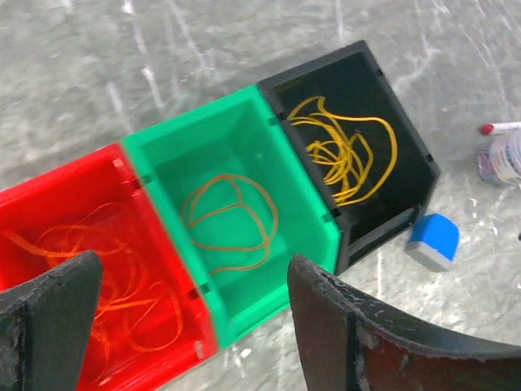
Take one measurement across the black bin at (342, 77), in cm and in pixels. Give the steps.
Actual size ≈ 17.9 cm
Edge pixels: (320, 57), (393, 237)
Size in pixels = √((393 − 320)² + (237 − 57)²) = 194 px
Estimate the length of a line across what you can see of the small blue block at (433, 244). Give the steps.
Actual size ≈ 5.6 cm
Edge pixels: (425, 265), (445, 217)
Size in pixels = √((445 − 425)² + (265 − 217)²) = 52 px
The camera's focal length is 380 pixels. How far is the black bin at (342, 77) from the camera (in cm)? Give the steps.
Depth = focal length × actual size ÷ size in pixels = 380 × 17.9 ÷ 194 = 35.1 cm
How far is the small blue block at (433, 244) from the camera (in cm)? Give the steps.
Depth = focal length × actual size ÷ size in pixels = 380 × 5.6 ÷ 52 = 40.9 cm
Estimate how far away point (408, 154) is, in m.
0.343
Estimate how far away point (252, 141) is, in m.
0.335
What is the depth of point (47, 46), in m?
0.358
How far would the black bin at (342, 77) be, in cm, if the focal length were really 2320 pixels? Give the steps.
Depth = focal length × actual size ÷ size in pixels = 2320 × 17.9 ÷ 194 = 214.1 cm
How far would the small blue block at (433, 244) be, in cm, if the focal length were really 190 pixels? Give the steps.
Depth = focal length × actual size ÷ size in pixels = 190 × 5.6 ÷ 52 = 20.5 cm
